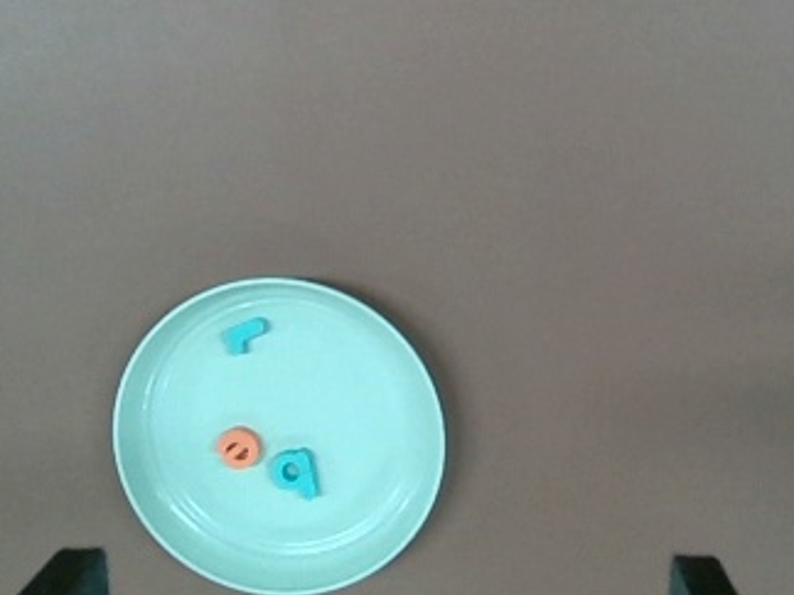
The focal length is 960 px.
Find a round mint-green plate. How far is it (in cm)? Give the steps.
Pixel: (333, 384)
Edge pixels: (114, 436), (443, 436)
Size in pixels = 443 - 114 = 329 px
True size ~ 19.7 cm
Distance = focal length * true size / size in pixels = 960 * 19.7 / 329 = 57.5 cm
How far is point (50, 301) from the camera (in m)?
0.580
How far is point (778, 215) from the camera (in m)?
0.563
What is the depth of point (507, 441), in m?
0.587
